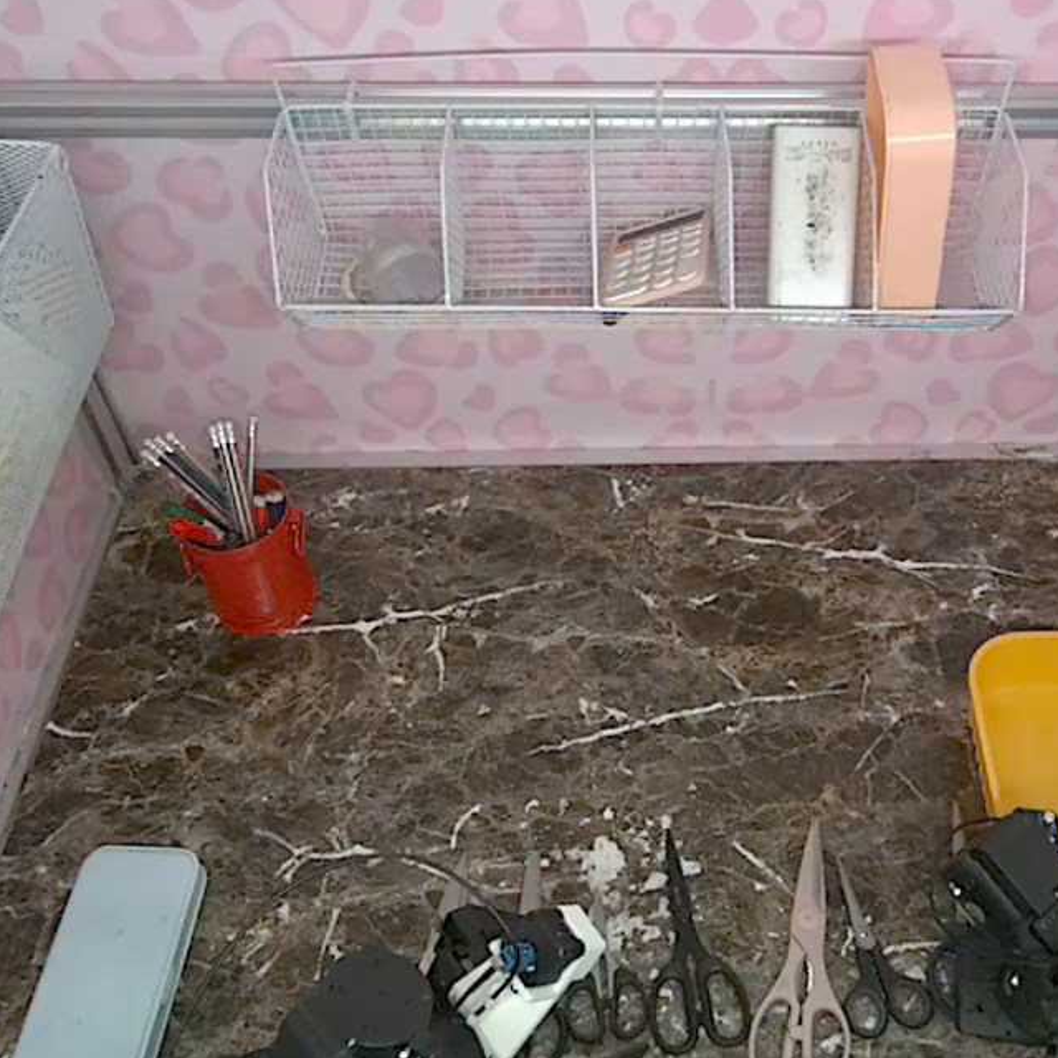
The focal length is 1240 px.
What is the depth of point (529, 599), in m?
1.126
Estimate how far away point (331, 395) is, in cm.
122.5
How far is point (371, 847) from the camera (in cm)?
97.2
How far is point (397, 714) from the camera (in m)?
1.048
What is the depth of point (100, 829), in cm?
98.4
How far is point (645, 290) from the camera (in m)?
0.924
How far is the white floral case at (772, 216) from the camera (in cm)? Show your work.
Real span: about 13.7 cm
Opposite edges: (771, 308), (774, 124)
Span in the image = sqrt((774 - 771)^2 + (308 - 124)^2) = 184 px
Depth = focal length * real span / span in the image = 1240 * 13.7 / 184 = 92.3 cm
